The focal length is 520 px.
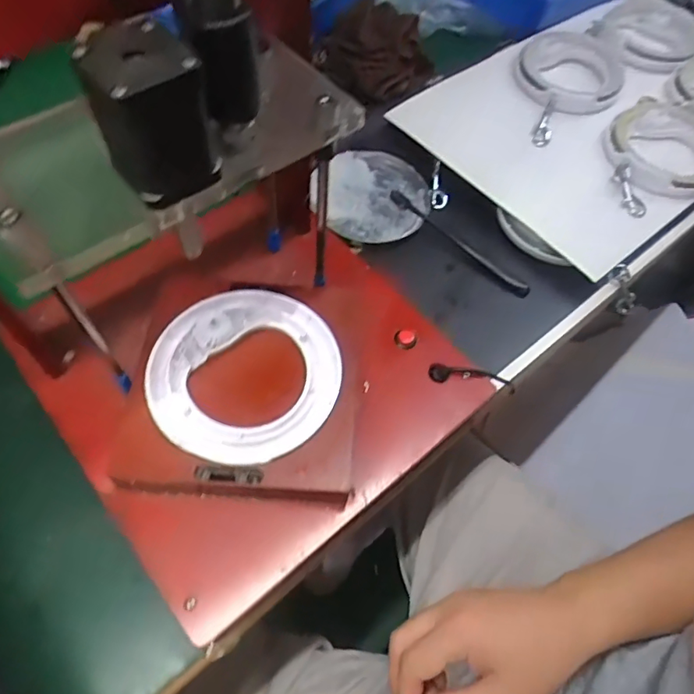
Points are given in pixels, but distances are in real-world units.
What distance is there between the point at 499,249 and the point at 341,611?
66.2cm

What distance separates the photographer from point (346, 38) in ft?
2.037

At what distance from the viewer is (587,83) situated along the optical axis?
0.713 metres

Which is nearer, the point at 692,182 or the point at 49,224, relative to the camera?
the point at 49,224

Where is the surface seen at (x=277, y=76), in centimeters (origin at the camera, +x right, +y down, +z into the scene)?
(-4.1, -15.8, 30.5)

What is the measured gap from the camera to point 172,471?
343 millimetres

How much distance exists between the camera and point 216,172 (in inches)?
9.93

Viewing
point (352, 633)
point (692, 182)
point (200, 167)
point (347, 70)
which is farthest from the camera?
point (352, 633)

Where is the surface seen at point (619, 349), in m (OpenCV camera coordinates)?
(0.527, 0.005, 1.008)

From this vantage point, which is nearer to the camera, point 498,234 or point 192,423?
point 192,423

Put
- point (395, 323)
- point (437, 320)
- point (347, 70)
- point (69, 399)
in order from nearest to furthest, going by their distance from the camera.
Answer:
point (69, 399), point (395, 323), point (437, 320), point (347, 70)

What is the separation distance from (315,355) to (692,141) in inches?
21.54

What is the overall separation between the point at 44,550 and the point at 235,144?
0.324 meters

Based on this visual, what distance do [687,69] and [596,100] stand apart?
153 mm

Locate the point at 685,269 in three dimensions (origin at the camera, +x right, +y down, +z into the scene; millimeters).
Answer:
(584, -134, 898)

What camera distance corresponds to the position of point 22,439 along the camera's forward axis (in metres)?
0.451

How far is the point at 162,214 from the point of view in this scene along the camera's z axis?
9.84 inches

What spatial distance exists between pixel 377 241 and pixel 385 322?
0.461ft

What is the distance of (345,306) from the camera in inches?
17.19

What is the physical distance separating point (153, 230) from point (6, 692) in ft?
1.032

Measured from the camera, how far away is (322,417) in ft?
1.174

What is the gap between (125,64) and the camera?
0.205 metres
